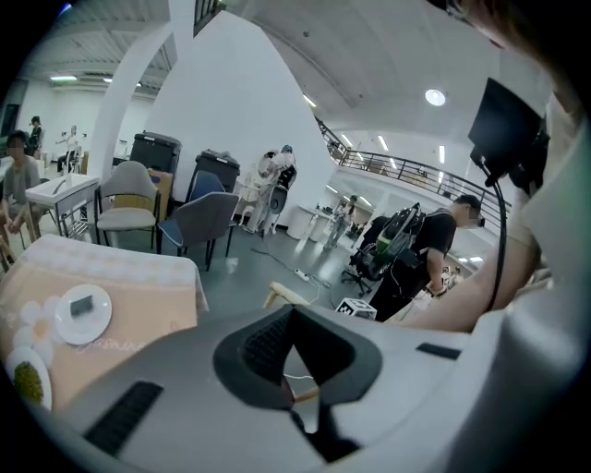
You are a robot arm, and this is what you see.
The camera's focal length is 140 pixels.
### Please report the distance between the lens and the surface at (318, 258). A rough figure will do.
9 feet

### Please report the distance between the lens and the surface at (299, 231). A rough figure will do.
11 feet

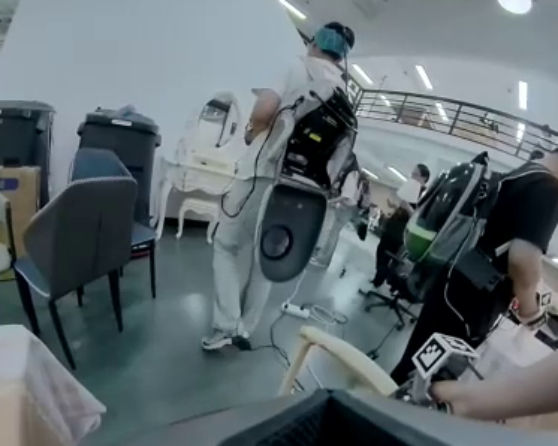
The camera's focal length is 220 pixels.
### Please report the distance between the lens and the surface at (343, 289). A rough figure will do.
8 feet

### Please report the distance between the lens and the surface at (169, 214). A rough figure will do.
8 feet

